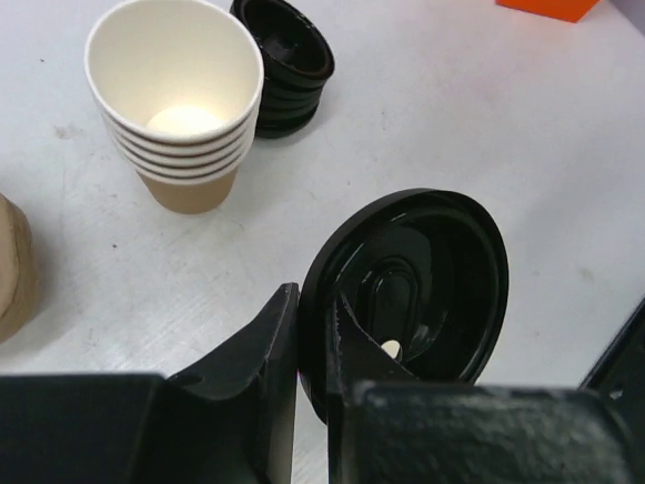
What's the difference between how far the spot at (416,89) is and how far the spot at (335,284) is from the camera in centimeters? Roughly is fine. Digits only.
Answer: 31
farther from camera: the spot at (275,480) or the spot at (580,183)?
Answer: spot at (580,183)
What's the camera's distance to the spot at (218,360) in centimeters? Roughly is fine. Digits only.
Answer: 8
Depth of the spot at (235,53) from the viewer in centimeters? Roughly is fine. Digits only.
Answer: 25
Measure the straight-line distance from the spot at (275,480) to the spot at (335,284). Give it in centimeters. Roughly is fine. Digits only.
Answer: 7
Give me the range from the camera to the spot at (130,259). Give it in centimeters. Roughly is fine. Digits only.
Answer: 33
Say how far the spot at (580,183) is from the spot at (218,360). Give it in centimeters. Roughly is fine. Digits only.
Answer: 47
